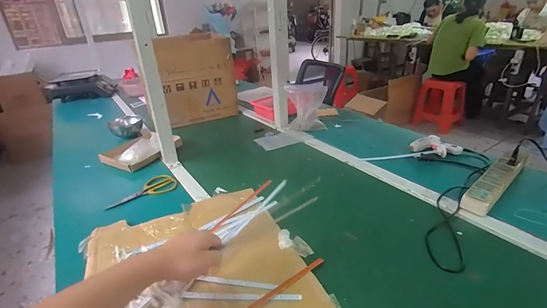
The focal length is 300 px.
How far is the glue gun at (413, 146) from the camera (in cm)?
90.2
